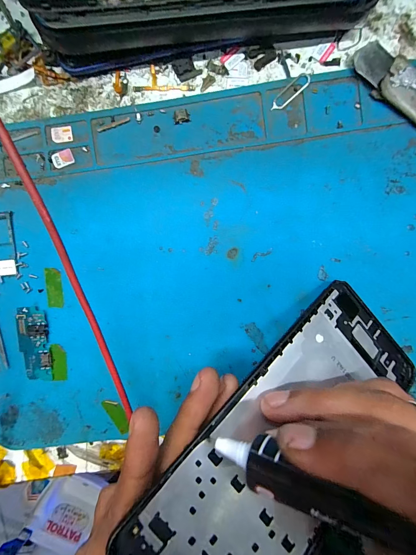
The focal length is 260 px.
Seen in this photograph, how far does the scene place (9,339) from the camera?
0.527 ft

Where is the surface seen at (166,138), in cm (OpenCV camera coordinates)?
(-2.4, -8.2, 15.5)

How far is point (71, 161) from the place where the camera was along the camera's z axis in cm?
15.7

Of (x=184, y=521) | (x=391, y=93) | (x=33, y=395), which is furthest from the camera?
(x=33, y=395)

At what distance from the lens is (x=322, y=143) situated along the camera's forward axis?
152 millimetres

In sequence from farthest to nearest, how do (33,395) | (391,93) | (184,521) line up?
(33,395), (391,93), (184,521)

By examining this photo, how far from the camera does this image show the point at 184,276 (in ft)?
0.53

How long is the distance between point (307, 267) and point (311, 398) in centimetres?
7.5

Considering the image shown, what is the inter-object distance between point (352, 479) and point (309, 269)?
106mm

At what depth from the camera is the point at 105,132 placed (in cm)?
15.6

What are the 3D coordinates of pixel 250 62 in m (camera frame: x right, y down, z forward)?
(0.025, -0.125, 0.152)

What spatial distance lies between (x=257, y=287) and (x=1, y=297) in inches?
6.18

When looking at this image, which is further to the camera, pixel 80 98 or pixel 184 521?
pixel 80 98

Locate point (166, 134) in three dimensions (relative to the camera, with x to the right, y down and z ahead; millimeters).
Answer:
(-24, -84, 155)

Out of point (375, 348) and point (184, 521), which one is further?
point (375, 348)

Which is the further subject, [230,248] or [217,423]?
[230,248]

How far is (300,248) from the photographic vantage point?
0.16 meters

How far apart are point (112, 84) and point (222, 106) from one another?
67mm

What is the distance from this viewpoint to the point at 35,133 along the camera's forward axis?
0.16 m

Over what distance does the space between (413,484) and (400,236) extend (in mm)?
131

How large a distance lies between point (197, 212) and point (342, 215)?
85 millimetres

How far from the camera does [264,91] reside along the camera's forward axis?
15.0cm

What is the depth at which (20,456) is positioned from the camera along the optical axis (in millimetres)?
169
